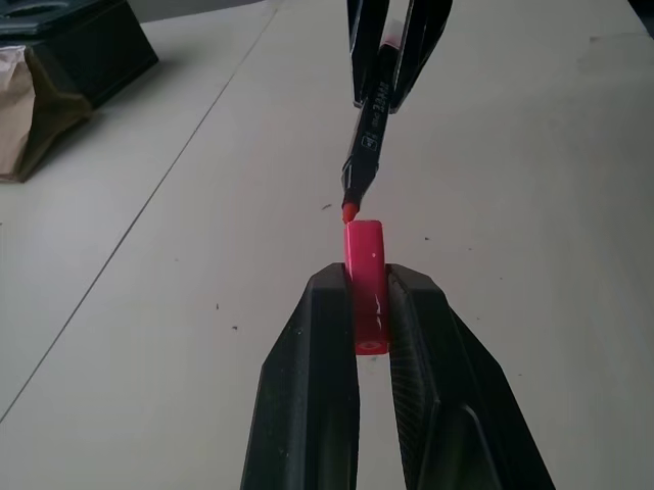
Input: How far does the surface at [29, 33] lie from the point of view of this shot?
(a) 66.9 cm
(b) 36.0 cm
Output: b
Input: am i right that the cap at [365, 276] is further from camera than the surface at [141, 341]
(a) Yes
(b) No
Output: b
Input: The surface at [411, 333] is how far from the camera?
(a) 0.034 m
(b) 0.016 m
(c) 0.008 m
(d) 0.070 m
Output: d
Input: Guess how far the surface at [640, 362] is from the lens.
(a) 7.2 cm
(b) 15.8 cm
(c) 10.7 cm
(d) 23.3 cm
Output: b
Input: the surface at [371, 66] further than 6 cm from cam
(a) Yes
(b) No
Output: a
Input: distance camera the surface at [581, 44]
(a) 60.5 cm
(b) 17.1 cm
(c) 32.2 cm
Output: c
